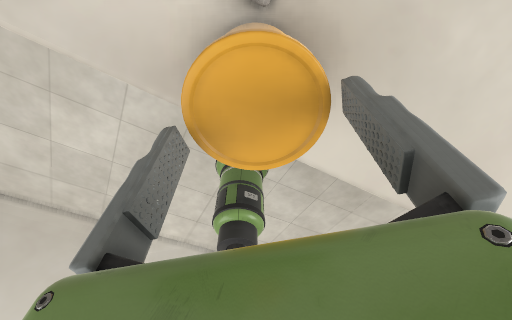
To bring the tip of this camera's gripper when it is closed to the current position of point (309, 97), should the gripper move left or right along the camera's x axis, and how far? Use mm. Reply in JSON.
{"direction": "right", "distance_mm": 30}

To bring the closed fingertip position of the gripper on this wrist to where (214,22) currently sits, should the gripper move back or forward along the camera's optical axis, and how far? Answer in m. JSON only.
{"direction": "forward", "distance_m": 0.032}

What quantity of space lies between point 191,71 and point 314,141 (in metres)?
0.09

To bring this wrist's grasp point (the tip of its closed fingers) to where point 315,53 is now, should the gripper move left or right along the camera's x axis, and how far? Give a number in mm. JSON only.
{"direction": "right", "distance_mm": 49}

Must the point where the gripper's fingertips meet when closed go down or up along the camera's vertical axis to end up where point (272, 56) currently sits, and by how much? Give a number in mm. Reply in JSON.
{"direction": "up", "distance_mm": 28}

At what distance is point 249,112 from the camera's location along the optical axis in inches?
5.44

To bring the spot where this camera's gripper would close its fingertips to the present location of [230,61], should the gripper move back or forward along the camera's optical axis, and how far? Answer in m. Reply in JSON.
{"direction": "back", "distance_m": 0.024}

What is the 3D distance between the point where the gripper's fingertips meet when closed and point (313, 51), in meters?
0.09

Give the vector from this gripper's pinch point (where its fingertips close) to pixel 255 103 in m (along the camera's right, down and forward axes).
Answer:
(-0.001, -0.008, -0.009)

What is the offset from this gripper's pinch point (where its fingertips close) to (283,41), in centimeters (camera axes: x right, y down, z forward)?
(1.3, -3.3, -3.2)

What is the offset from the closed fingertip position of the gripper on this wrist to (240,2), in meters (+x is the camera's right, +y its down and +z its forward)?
(-0.013, -0.091, 0.024)

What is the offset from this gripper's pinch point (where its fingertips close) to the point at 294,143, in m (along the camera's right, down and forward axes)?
(0.025, 0.015, 0.009)

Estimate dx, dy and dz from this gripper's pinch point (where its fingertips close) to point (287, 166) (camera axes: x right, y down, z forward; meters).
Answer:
(0.179, 0.063, 1.146)

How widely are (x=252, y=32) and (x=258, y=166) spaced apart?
8.5cm

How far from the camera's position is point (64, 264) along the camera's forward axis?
51.94 inches

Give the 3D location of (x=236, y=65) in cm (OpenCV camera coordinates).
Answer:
(-1.0, -5.1, 12.1)

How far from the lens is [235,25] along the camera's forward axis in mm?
177

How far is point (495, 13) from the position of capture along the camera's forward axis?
0.569 ft

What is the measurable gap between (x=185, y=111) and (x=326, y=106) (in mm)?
84

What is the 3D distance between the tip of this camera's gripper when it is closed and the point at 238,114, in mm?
13
